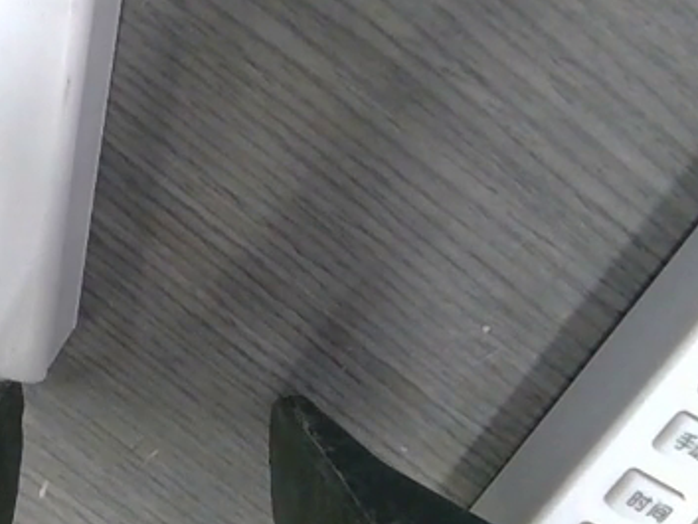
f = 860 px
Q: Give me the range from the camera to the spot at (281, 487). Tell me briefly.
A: It's roughly 12.7 centimeters from the lens.
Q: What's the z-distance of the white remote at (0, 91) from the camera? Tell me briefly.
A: About 10.9 centimeters from the camera.
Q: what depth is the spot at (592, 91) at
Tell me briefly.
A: That's 14.1 centimeters.
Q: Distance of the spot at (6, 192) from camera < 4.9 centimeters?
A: no
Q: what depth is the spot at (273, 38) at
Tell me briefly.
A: 13.4 centimeters from the camera.
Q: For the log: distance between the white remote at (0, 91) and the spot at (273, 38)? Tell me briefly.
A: Roughly 4.4 centimeters in a straight line.
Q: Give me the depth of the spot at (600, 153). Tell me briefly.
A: Around 14.3 centimeters.
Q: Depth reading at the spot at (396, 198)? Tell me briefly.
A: Its depth is about 14.3 centimeters.
